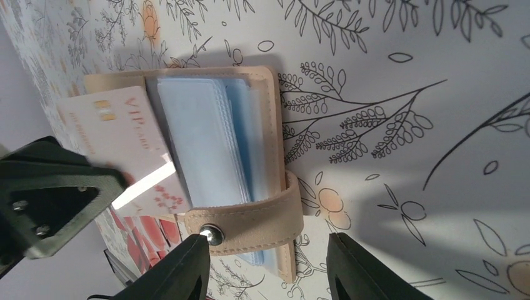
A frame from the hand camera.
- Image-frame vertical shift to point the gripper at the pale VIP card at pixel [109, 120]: up
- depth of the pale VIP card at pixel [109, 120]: 14.9 cm
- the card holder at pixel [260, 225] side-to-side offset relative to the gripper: 0.4 cm left
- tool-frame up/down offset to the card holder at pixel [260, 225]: 0.6 cm up
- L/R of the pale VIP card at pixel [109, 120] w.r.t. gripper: left
